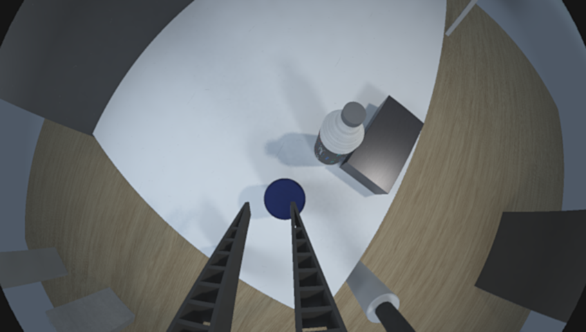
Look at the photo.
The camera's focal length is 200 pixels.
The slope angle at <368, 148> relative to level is 0 degrees.
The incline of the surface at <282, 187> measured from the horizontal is 0 degrees.
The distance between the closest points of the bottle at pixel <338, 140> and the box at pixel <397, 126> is 6mm.
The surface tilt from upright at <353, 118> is 89 degrees.
